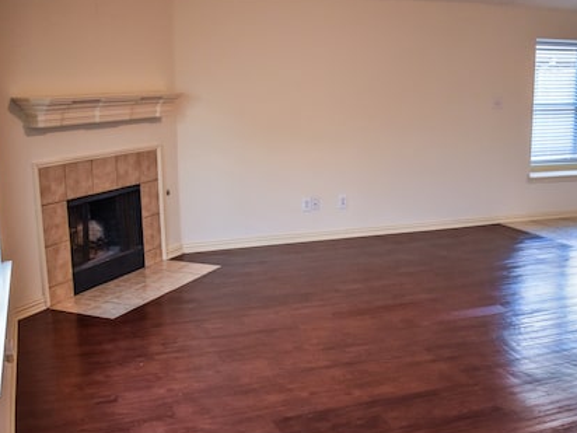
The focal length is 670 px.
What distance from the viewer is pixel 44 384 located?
3141mm

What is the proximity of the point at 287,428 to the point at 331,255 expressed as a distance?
110 inches

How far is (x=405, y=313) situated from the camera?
161 inches

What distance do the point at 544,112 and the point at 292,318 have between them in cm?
443

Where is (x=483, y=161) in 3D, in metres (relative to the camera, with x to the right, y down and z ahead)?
(1.91, -0.53, 6.49)

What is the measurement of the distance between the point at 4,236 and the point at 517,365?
9.41ft

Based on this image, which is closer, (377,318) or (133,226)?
(377,318)

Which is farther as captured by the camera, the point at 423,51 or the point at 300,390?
the point at 423,51

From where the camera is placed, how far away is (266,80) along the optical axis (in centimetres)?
556

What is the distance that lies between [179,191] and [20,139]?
166cm

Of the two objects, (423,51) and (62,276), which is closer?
(62,276)

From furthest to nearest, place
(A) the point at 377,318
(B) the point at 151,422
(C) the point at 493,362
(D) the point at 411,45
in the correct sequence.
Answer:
(D) the point at 411,45
(A) the point at 377,318
(C) the point at 493,362
(B) the point at 151,422

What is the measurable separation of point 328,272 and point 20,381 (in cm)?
242

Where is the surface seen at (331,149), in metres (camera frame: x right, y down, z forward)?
(0.38, -0.59, 5.87)

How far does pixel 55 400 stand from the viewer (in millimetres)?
2989

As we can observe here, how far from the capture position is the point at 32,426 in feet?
9.04

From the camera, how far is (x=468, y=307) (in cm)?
416

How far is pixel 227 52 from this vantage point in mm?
5400

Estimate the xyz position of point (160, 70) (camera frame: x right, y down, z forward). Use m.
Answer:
(-0.95, -1.08, 5.00)

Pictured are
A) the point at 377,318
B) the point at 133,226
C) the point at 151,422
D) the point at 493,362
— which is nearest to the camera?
the point at 151,422

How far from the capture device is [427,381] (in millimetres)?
3137

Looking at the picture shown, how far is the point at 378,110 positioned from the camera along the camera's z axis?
5.97 meters

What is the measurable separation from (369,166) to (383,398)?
333 cm
